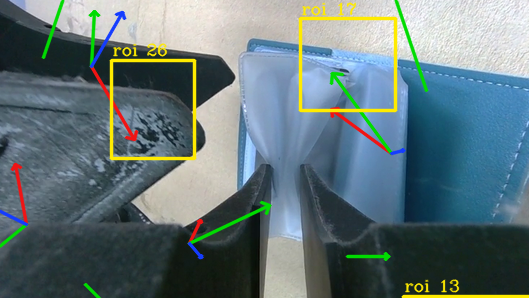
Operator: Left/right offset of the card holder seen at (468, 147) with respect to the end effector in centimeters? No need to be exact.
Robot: right 7 cm
